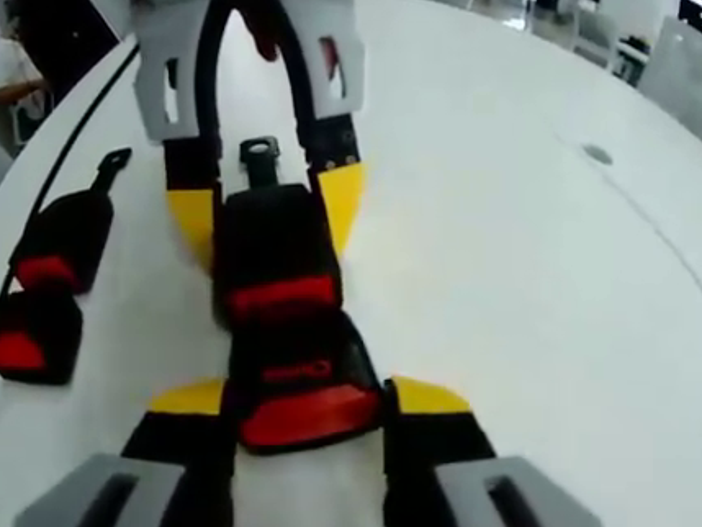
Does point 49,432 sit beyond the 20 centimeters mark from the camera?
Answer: No
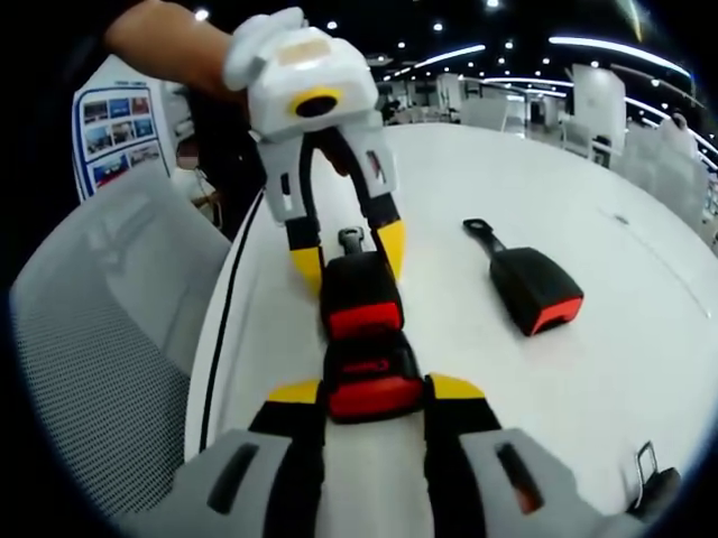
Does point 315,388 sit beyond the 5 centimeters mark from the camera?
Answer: Yes
